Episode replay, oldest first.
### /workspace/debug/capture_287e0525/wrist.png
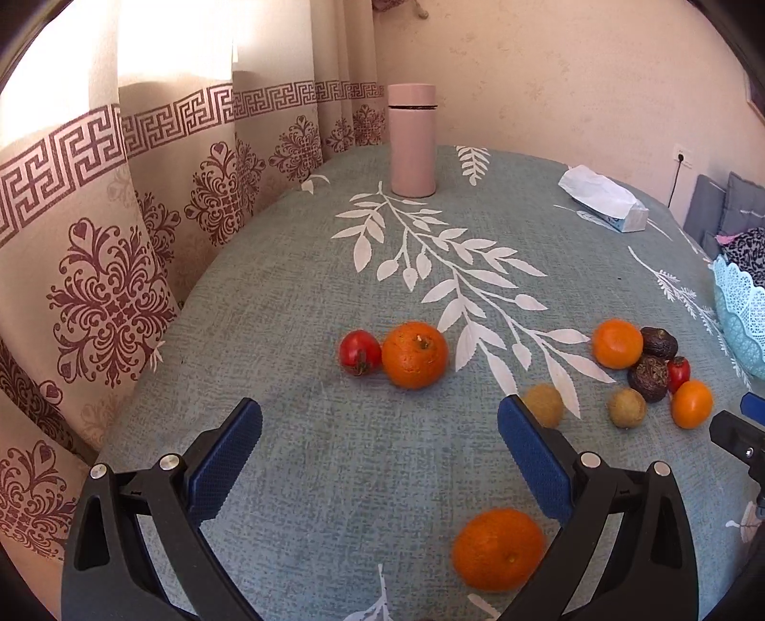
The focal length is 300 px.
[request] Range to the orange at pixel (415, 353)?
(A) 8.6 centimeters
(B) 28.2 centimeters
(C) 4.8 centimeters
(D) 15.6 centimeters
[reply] (D)
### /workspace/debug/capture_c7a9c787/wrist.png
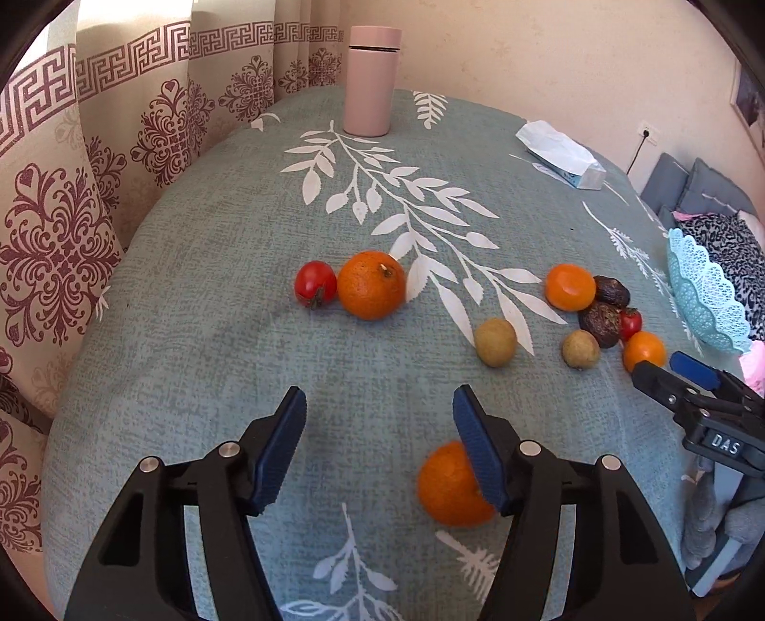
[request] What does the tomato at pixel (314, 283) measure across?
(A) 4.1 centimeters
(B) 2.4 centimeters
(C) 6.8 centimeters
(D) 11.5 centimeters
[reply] (B)
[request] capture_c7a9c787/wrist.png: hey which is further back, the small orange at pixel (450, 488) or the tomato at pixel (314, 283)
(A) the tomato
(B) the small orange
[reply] (A)
